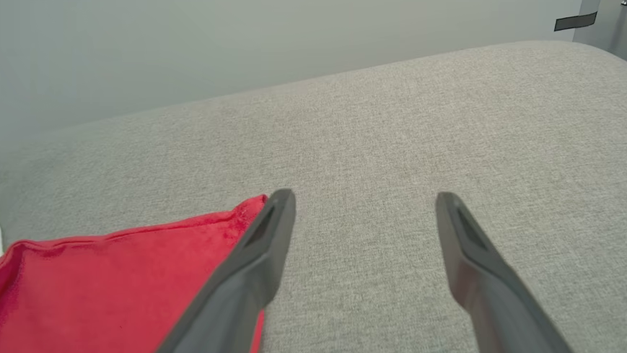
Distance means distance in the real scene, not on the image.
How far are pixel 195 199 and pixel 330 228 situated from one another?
0.105m

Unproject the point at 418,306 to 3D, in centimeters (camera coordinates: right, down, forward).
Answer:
(5.1, 6.3, 16.8)

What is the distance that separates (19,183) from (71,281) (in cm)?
17.2

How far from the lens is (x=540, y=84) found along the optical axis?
0.286 metres

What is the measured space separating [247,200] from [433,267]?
12.7 centimetres

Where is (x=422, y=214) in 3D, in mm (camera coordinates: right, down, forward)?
(65, 22, 207)

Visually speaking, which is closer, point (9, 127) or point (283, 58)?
point (283, 58)

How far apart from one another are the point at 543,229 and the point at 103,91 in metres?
0.698

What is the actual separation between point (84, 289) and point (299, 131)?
17.8 cm

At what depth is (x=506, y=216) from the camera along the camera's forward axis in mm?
193

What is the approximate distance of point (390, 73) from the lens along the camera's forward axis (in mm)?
365

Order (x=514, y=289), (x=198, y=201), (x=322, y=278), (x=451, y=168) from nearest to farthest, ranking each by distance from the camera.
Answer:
(x=514, y=289) < (x=322, y=278) < (x=451, y=168) < (x=198, y=201)

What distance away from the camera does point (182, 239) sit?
231mm

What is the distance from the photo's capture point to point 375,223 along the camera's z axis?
0.210 m

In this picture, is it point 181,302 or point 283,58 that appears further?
point 283,58

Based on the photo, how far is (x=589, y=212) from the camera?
7.20 inches

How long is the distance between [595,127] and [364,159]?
0.558 ft

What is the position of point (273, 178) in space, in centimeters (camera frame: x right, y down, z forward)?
(-2.8, 0.1, 26.0)

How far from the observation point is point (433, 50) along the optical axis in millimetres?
562

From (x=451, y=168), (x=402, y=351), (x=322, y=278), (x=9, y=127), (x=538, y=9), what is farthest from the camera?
(x=9, y=127)

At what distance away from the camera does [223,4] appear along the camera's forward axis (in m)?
0.533

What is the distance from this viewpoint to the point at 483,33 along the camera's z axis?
540mm
